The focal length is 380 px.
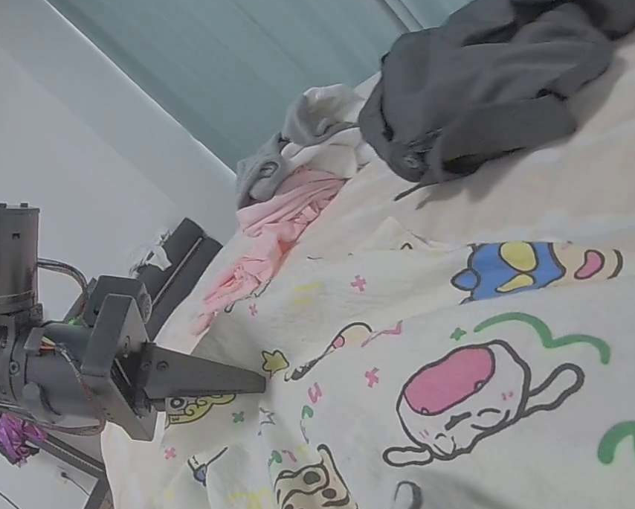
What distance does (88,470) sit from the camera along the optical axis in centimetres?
195.1

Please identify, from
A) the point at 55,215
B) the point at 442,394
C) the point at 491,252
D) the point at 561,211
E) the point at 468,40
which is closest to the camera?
the point at 442,394

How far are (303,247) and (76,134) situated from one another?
2.343 metres

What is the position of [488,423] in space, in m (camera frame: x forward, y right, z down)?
(0.082, 0.042, 0.041)

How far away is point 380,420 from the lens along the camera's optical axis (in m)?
0.113

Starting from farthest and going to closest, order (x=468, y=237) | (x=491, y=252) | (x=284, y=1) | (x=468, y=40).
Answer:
1. (x=284, y=1)
2. (x=468, y=40)
3. (x=468, y=237)
4. (x=491, y=252)

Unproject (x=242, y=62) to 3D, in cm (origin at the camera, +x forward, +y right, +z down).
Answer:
(196.4, -41.0, -99.5)

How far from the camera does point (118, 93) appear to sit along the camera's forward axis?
2.320 meters

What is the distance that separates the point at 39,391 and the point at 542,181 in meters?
0.328

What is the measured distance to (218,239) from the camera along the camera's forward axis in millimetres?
2522

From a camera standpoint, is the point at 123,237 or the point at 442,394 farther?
the point at 123,237

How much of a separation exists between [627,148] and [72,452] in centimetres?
273.1

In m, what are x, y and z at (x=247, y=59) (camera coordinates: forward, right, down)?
(1.928, -0.374, -0.997)

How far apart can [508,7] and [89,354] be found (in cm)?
37.8

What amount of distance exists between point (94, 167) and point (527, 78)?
2.534m

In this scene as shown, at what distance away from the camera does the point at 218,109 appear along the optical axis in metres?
2.281

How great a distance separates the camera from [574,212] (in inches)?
7.05

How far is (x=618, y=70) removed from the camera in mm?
238

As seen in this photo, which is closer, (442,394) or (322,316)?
(442,394)

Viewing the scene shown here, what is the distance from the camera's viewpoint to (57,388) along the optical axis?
194mm

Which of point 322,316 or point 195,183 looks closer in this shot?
point 322,316

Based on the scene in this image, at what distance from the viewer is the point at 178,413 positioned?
8.32 inches

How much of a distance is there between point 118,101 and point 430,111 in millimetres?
2599
